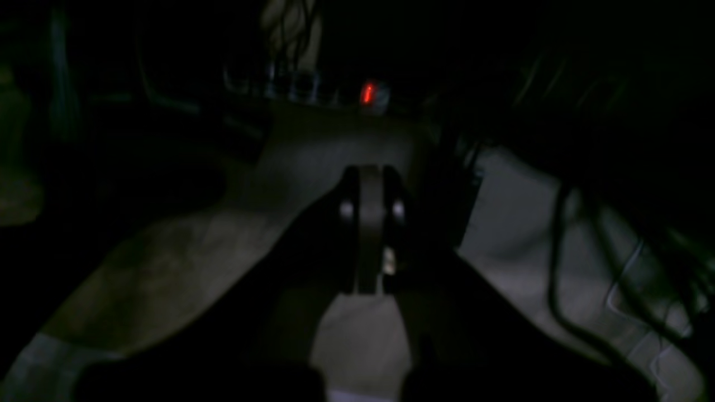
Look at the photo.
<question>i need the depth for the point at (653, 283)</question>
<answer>29.0cm</answer>
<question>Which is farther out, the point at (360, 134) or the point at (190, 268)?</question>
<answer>The point at (190, 268)</answer>
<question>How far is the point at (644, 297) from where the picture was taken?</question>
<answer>29.7cm</answer>
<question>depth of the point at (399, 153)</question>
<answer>25.3cm</answer>
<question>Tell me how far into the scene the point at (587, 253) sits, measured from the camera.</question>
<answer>28.4cm</answer>
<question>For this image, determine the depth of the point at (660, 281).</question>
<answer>28.9cm</answer>
